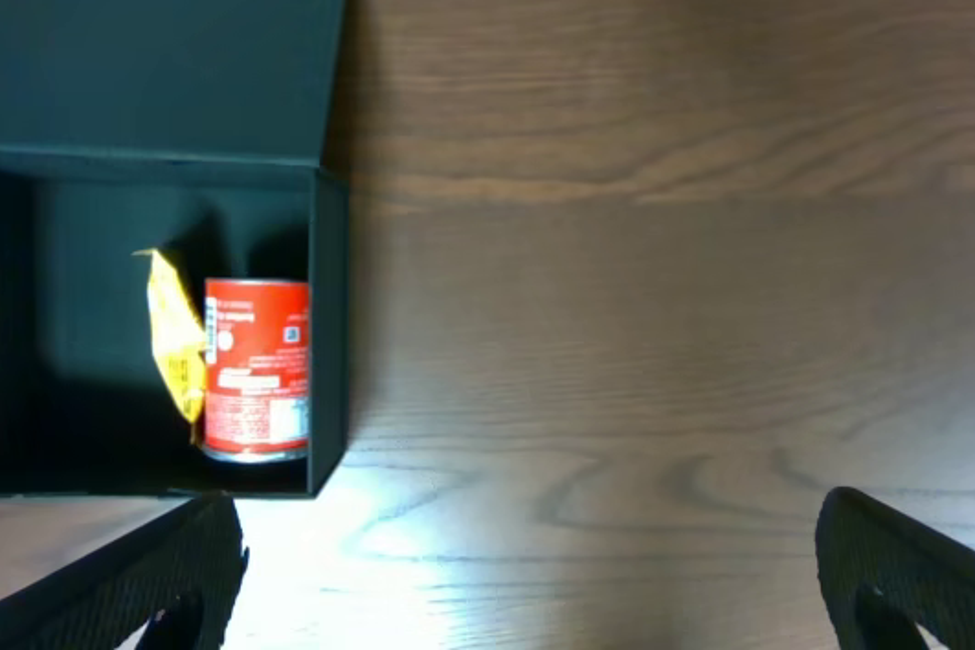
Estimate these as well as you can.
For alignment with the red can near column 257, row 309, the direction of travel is left.
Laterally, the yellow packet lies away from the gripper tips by 20 centimetres left.
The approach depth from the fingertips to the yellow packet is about 24 centimetres.
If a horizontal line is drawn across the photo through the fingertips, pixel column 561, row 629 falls below it.
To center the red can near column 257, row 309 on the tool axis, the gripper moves 14 centimetres left and 6 centimetres down.
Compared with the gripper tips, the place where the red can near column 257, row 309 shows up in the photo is higher.
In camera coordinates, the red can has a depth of 32 centimetres.
